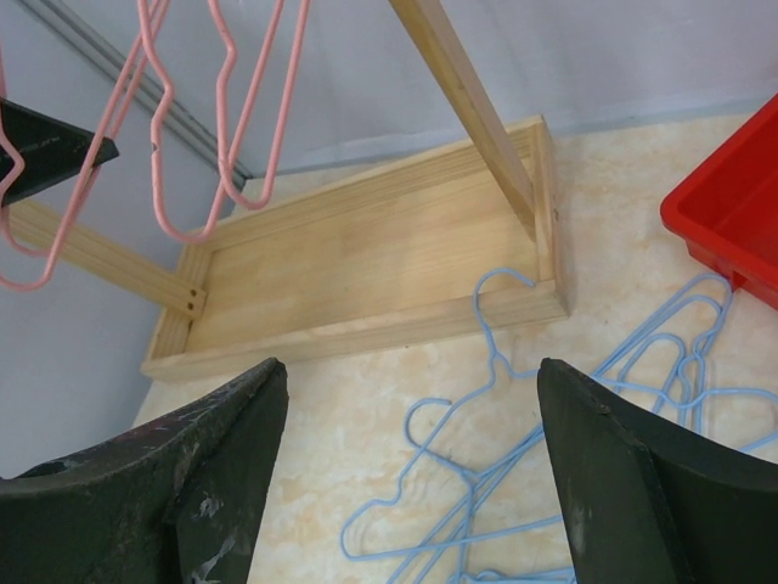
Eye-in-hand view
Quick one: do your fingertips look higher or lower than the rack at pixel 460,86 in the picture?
lower
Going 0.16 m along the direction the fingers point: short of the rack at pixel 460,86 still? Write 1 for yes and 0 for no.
1
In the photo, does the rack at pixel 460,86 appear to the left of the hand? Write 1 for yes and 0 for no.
0
